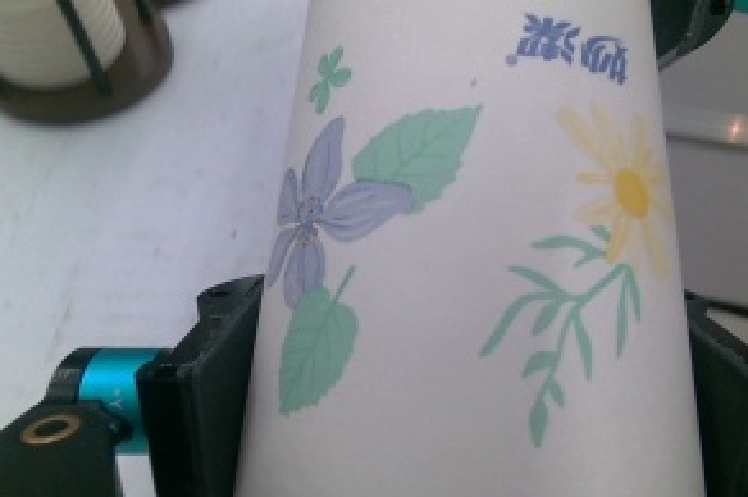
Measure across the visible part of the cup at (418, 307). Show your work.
True size ≈ 5.9 cm
Edges: (262, 307), (685, 307)
Size in pixels = 685 − 262 = 423 px
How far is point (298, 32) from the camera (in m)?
0.348
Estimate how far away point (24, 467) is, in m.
0.061
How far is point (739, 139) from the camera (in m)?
1.163
